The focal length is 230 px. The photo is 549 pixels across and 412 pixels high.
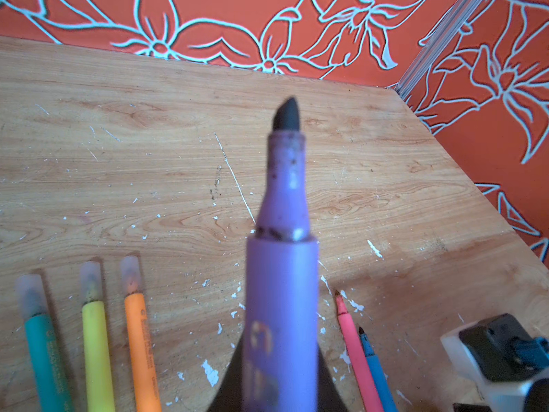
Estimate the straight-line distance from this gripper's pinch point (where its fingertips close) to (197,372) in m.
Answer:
0.155

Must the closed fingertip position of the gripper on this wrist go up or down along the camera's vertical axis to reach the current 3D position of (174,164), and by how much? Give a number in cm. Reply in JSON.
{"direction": "up", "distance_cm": 10.0}

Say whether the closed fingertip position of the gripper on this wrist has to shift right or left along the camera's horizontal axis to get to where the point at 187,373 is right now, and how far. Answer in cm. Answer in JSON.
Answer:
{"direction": "left", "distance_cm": 7.4}

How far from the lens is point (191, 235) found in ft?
0.879

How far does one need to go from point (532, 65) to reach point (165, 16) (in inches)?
29.61

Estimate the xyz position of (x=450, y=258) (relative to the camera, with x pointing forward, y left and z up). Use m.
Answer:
(0.379, -0.284, -0.079)

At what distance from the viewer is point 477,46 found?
22.21 inches

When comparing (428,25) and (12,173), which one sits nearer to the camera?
(12,173)

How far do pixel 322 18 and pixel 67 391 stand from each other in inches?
25.88

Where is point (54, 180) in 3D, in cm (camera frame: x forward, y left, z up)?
(25.2, 24.4, 2.6)

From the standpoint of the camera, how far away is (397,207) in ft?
1.335

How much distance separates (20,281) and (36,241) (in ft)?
0.134

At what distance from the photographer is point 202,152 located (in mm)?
337

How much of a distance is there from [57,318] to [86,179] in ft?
0.463

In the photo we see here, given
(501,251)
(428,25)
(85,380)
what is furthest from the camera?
(428,25)

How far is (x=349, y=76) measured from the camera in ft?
2.088

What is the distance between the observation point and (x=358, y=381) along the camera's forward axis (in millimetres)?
239

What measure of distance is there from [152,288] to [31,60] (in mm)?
376

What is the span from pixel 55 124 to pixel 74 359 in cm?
26.2

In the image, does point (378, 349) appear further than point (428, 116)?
No

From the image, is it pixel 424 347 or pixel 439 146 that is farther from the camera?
pixel 439 146

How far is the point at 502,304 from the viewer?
14.23 inches

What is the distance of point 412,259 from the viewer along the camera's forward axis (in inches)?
13.95

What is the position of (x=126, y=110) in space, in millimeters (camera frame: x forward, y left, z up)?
(334, 219, 132)

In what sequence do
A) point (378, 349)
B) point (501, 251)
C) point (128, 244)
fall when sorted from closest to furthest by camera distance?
point (128, 244)
point (378, 349)
point (501, 251)

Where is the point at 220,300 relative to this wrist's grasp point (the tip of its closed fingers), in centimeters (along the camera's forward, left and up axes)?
(14.6, 5.4, -4.3)

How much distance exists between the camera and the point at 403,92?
729 millimetres
